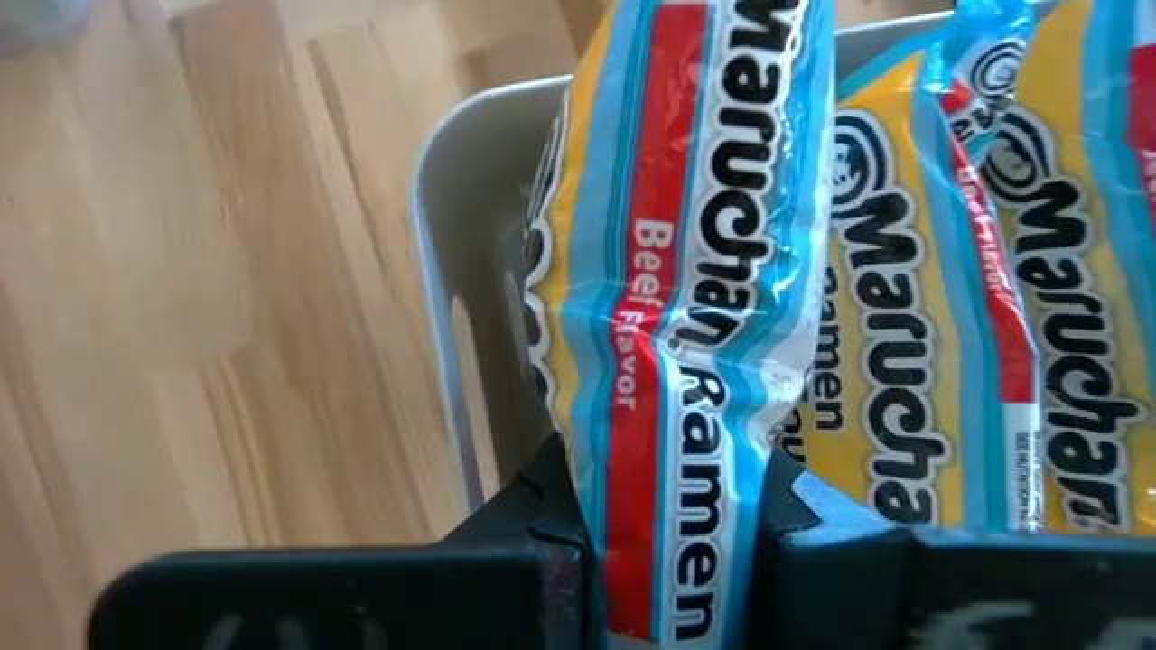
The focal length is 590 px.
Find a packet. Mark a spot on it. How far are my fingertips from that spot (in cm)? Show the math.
Where the fingertips would meet: at (647, 425), depth ≈ 10.9 cm
Packet: at (680, 201), depth ≈ 6.5 cm
Ahead = object depth − fingertip depth = 6.5 − 10.9 = -4.4 cm
Right of the fingertips ≈ -0.1 cm
Down from the fingertips ≈ -3.2 cm
Straight-line distance = √(ahead² + right² + down²) = √((-4.4)² + (-0.1)² + (-3.2)²) = 5.4 cm
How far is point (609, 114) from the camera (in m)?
0.067
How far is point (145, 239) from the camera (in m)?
0.203
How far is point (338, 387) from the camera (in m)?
0.206
